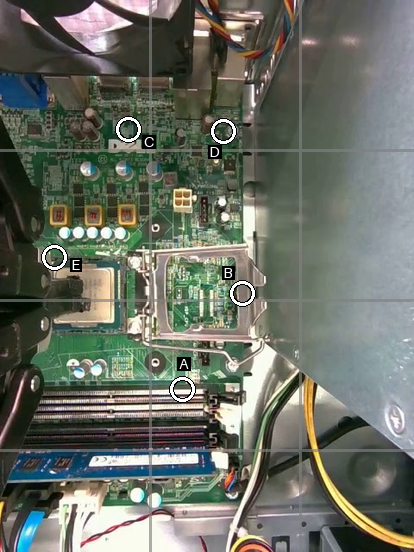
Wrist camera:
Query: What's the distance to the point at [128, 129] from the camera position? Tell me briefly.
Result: Around 19.3 centimetres.
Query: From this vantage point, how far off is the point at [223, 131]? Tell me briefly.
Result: That's 19.6 centimetres.
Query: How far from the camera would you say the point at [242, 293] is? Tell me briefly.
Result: The point at [242, 293] sits about 16.9 centimetres away.
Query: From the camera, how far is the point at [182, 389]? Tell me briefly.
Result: It's about 19.0 centimetres away.
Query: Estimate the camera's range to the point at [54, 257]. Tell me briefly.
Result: Maybe 18.7 centimetres.
